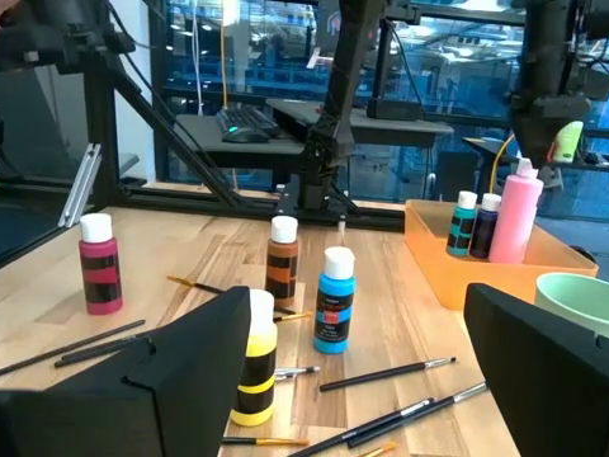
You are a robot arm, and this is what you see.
The green cup: how do the jaws need to move on all three axes to get there? Round it. Write numbers in words. Answer: right eight inches; down five inches; forward eight inches
What translation, sideways and vertical only, points the jaws at the yellow bottle located at (251, 411)? Round it. Write numbers in words. Answer: left three inches; down seven inches
Estimate the distance between the fingertips and the orange tray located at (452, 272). Round it. Write numbers in words. Answer: fifteen inches
The yellow bottle located at (251, 411): how far in front of the fingers, along the direction the hand points? Round it. Write numbers in words. Answer: five inches
